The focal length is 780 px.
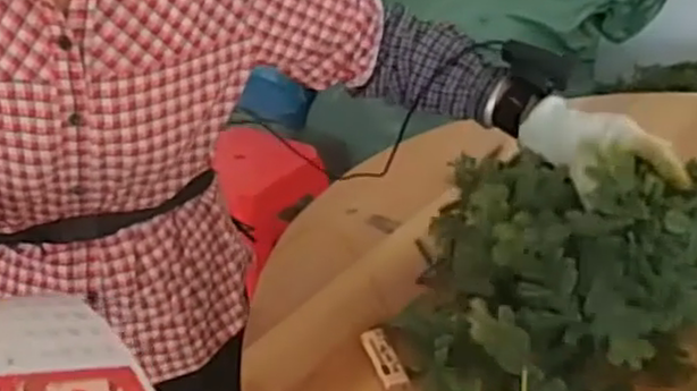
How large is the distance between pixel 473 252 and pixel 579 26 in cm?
116.2

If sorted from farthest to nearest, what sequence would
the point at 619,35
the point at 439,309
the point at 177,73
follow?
the point at 619,35, the point at 439,309, the point at 177,73

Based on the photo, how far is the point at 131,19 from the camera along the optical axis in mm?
635

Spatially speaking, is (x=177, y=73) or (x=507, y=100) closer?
(x=177, y=73)

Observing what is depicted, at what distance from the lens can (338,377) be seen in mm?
713

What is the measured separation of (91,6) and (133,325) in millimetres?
339

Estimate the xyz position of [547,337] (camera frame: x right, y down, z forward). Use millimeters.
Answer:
(172, 123, 688)

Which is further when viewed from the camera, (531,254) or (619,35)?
(619,35)

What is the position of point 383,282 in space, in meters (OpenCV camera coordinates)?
(0.041, 0.105, 0.944)

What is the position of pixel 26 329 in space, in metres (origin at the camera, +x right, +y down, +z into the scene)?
(-0.210, 0.087, 0.498)

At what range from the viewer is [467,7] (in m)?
1.639

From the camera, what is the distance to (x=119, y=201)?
738mm

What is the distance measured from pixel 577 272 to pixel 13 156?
1.630 feet

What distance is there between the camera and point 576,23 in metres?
1.711

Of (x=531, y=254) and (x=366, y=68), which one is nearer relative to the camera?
(x=531, y=254)

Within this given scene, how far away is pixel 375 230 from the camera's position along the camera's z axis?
37.97 inches

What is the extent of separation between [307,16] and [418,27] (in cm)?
11.9

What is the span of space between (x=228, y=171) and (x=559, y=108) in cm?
111.2

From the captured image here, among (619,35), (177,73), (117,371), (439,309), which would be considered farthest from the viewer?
(619,35)

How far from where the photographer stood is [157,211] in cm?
78.4

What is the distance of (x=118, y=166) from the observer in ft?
2.295

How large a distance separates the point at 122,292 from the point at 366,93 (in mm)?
329

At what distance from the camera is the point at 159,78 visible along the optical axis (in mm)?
670
